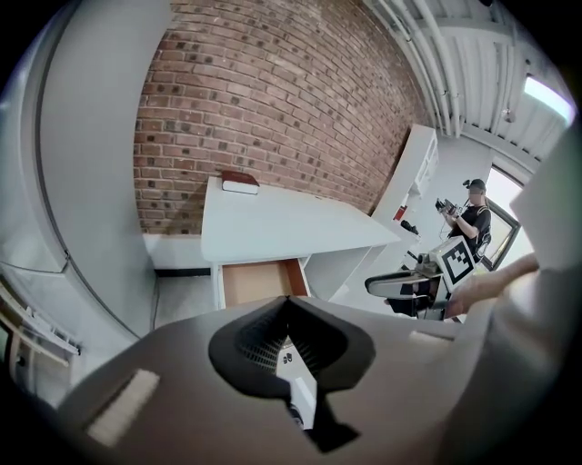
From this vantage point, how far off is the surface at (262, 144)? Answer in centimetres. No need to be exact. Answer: Depth: 68 centimetres.
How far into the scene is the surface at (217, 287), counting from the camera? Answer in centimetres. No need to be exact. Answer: Roughly 36 centimetres.
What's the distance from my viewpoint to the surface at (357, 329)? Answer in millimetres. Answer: About 52 millimetres from the camera.
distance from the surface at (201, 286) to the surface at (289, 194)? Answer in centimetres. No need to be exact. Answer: My estimate is 90 centimetres.
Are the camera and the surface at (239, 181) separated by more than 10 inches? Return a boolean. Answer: True
